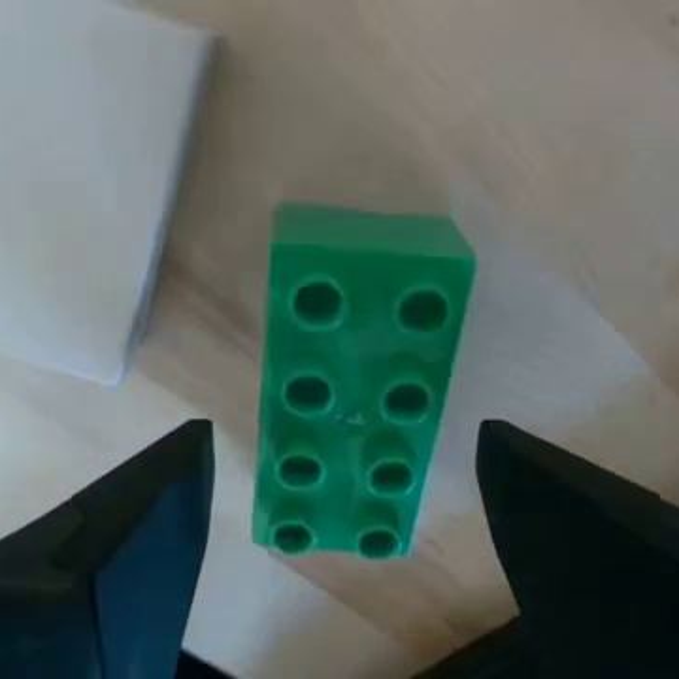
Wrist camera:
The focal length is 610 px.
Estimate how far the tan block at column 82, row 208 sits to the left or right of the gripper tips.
0.043 m to the left.
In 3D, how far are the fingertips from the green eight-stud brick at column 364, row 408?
0.011 m.
